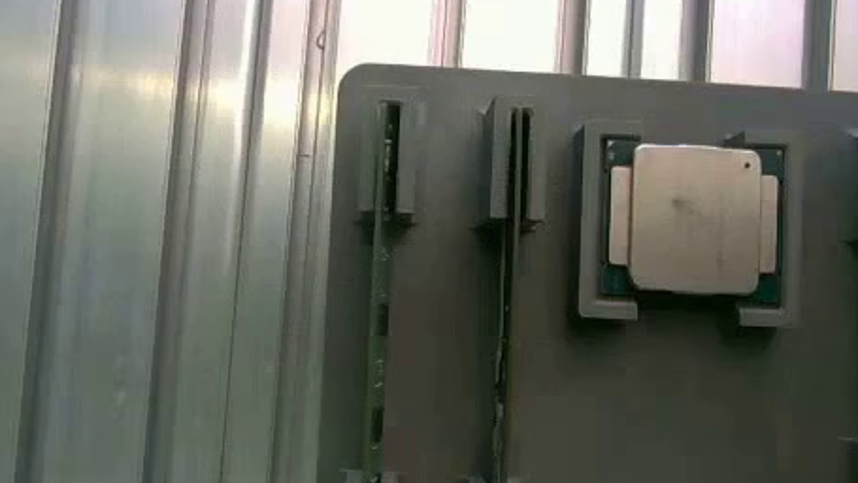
The way the grey holder tray located at 649,448 must go, vertically in the frame, to land at the CPU chip is up.
For horizontal centring in the image, the grey holder tray located at 649,448 has to move to the left.
With the camera unmoved, the horizontal direction the CPU chip must move in to be centred is left.
